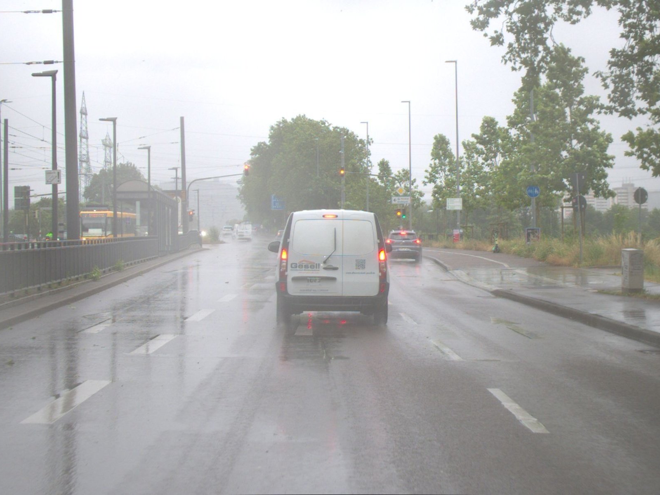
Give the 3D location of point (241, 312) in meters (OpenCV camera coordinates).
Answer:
(-1.33, 0.97, 21.21)

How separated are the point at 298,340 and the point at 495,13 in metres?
12.3

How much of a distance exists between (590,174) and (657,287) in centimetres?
1853

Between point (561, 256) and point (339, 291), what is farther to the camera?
point (561, 256)

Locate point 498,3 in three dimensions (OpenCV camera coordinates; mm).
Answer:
(3626, -5218, 30448)

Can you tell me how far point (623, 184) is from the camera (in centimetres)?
5768

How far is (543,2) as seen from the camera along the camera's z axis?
2849cm

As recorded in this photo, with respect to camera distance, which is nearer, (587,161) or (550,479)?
(550,479)

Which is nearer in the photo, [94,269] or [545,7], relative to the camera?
[545,7]

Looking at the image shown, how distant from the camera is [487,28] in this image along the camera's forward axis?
102 feet

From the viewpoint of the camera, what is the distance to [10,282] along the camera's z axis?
23.0 m

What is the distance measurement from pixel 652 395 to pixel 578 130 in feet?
148

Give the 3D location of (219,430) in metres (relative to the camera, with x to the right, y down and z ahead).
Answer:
(-0.80, 1.32, 10.26)

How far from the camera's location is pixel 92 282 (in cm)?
3191

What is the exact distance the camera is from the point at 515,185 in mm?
68644

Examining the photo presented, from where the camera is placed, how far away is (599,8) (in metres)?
30.5

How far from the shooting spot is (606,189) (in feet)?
190

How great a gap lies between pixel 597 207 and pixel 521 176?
13.5 meters

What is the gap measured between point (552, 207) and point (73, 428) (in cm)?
5411

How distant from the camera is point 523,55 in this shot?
31.4 metres

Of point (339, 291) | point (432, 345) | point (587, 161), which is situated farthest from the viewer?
point (587, 161)

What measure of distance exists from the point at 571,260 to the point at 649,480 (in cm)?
4171

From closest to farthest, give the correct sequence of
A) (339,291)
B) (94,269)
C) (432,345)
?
(432,345)
(339,291)
(94,269)
